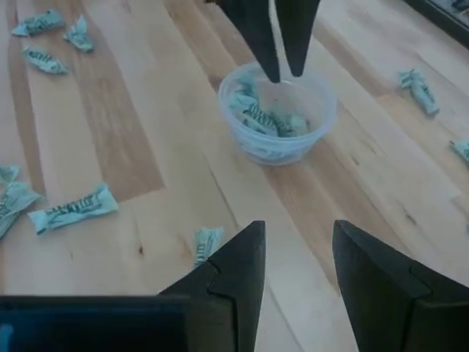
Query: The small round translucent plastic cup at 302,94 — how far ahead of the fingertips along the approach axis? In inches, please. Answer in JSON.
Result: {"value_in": 9}
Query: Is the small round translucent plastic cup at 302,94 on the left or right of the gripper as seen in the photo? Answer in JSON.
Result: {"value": "right"}
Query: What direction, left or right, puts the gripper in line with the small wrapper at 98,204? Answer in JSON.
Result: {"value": "left"}
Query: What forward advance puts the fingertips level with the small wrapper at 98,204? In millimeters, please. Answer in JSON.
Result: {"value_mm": 131}
